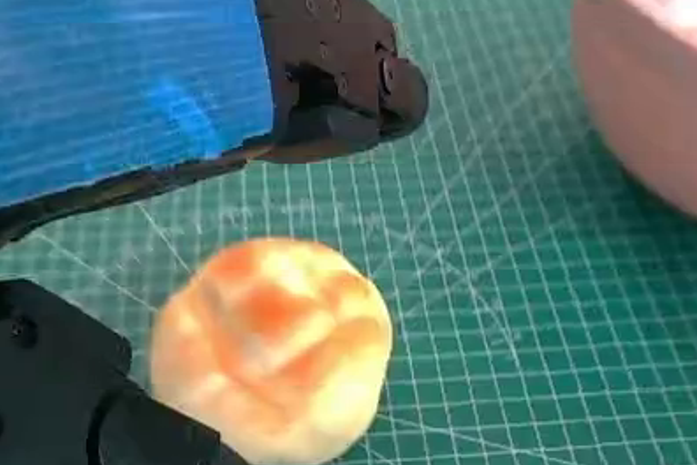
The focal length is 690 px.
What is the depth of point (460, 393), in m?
0.243
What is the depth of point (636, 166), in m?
0.244
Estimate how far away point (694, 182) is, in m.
0.222
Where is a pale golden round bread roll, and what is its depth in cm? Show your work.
Location: (270, 346)
Edge pixels: (187, 284), (373, 411)
Size in the image = sqrt((373 - 187)^2 + (411 - 284)^2) = 225 px
Actual size ≈ 7.0 cm
Depth = focal length * actual size / size in the image = 690 * 7.0 / 225 = 21.5 cm
